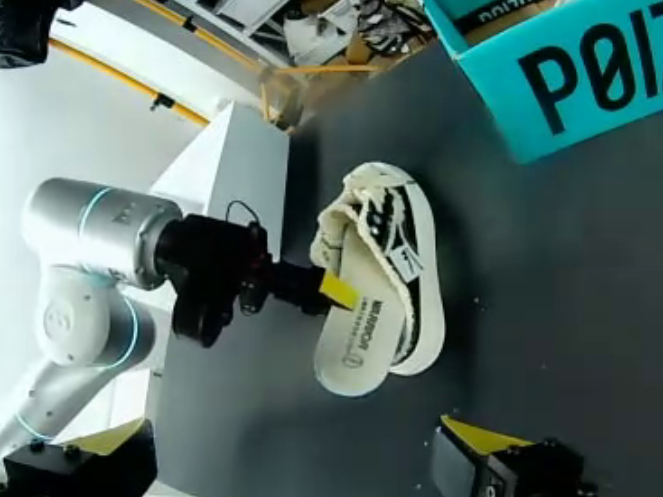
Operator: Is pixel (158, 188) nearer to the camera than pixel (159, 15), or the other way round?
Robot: Pixel (158, 188).
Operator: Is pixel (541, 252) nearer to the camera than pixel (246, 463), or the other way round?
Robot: Pixel (541, 252).
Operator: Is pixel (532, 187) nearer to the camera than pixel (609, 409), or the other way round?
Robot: Pixel (609, 409).
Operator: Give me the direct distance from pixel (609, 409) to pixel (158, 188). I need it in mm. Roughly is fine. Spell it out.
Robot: Nine hundred forty-three millimetres.
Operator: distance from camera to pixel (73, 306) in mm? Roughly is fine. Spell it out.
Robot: Three hundred fifteen millimetres.
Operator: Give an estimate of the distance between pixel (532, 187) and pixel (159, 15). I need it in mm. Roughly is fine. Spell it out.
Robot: Two thousand three hundred fifty-one millimetres.
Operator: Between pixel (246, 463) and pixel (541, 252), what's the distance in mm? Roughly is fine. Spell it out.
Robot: Four hundred fifty-nine millimetres.
